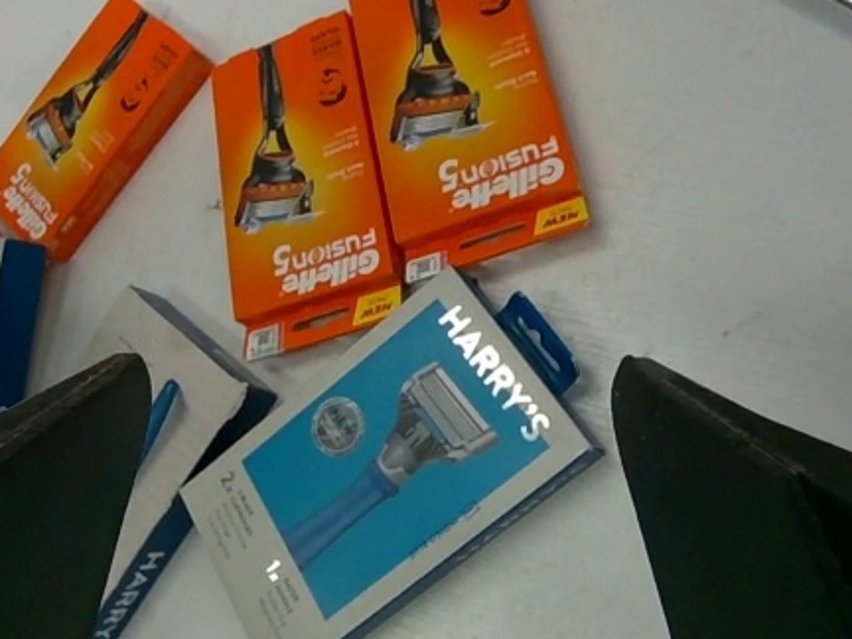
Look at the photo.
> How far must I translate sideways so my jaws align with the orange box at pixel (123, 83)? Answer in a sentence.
Measured left/right from the fingertips, the orange box at pixel (123, 83) sits 0.173 m to the left.
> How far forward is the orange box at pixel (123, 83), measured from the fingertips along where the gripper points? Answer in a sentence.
Depth-wise, along the approach, the orange box at pixel (123, 83) lies in front of the fingers by 0.354 m.
